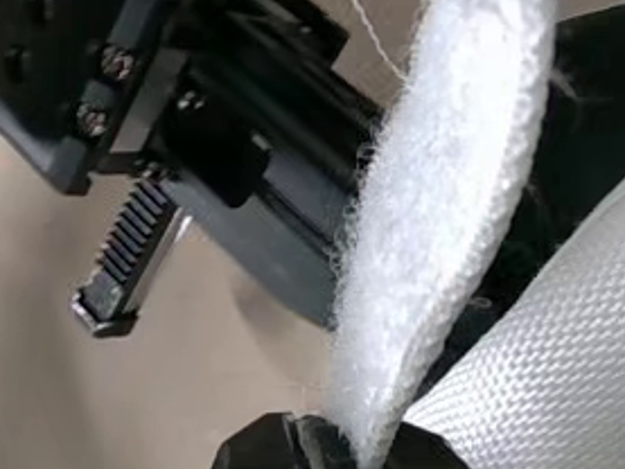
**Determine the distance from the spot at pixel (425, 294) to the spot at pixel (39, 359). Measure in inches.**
approx 8.4 inches

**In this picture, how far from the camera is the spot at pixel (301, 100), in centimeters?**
Close to 14.9 centimeters.

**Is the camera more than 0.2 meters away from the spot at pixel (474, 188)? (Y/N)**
N.

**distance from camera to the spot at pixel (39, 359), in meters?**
The camera is 0.266 meters from the spot at pixel (39, 359).

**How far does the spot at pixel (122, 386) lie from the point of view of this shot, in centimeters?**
Maybe 23.7 centimeters.

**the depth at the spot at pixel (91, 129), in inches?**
It's 5.6 inches away.

